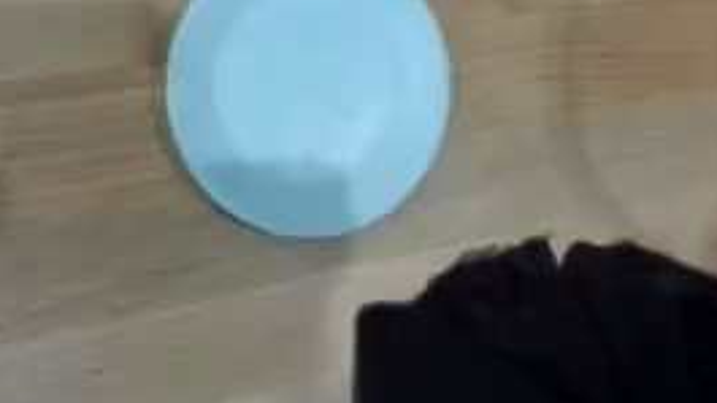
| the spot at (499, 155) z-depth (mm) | 420 |
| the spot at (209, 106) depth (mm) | 363 |
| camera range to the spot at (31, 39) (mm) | 341 |
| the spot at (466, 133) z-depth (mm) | 412 |
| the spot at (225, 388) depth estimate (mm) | 379 |
